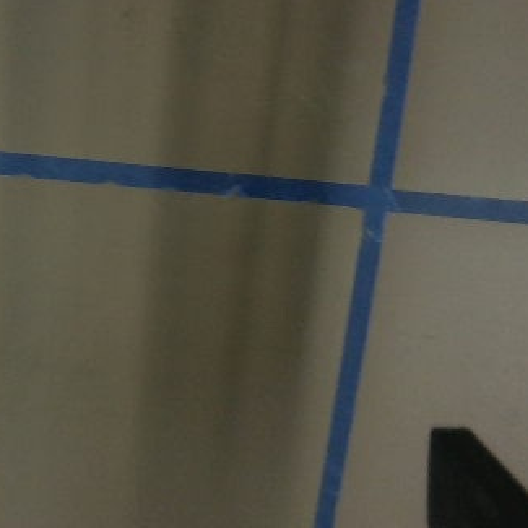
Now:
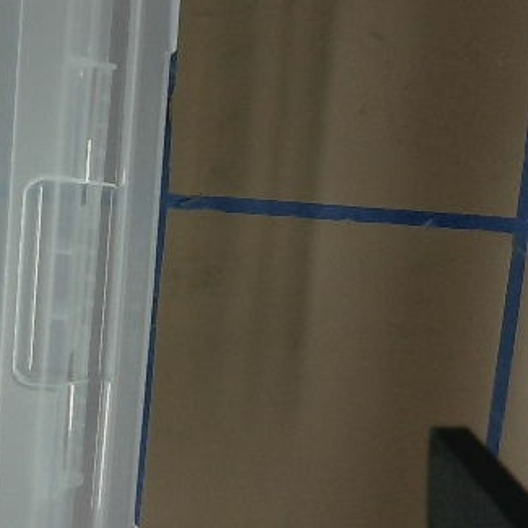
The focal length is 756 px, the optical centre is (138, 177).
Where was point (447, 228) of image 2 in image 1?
[263, 198]
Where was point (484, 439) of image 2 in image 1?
[315, 498]
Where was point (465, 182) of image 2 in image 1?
[291, 130]
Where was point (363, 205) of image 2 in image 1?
[134, 162]
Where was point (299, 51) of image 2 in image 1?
out of view
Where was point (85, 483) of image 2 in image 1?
out of view
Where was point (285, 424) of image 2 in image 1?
[25, 476]
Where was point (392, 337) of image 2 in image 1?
[180, 355]
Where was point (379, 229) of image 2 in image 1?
[159, 199]
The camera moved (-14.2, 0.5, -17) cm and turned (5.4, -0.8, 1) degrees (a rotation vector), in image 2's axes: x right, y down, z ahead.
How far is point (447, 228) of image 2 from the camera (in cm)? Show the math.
In image 1: (263, 198)
Lens distortion: small
With the camera's turn undone = (263, 198) rotated by (-5.4, 0.8, -1) degrees = (276, 268)
Shift in x = 276 − 447 = -171 px
Pixels from centre = 276 − 138 = 138 px
Depth = (focal length × move right − pixels from centre × move ahead) / shift = (756 × (-14.2) − 138 × (-17)) / (-171) = (-10735.2 − (-2346)) / (-171) = -8389.2 / (-171) = 49.1 cm
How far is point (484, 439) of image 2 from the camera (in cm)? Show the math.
In image 1: (315, 498)
Lens distortion: small
With the camera's turn undone = (315, 498) rotated by (-5.4, 0.8, -1) degrees = (341, 584)
Shift in y = 584 − 439 = 145 px
Pixels from centre = 584 − 177 = 407 px
Depth = (focal length × move down − pixels from centre × move ahead) / shift = (756 × 0.5 − 407 × (-17)) / 145 = (378 − (-6919)) / 145 = 7297 / 145 = 50.3 cm
